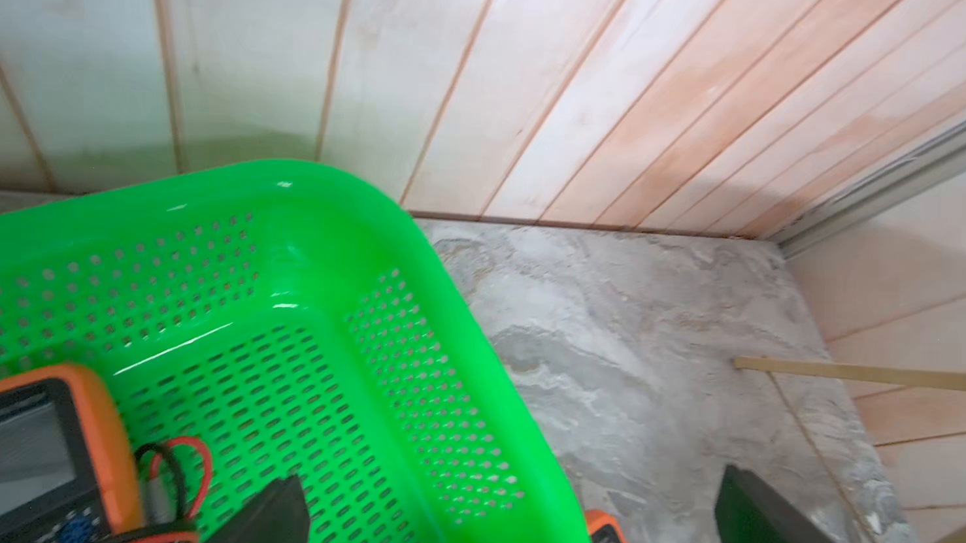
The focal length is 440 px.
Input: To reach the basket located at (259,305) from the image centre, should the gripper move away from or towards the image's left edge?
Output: Towards.
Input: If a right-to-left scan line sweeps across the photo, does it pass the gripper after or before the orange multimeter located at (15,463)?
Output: Before.
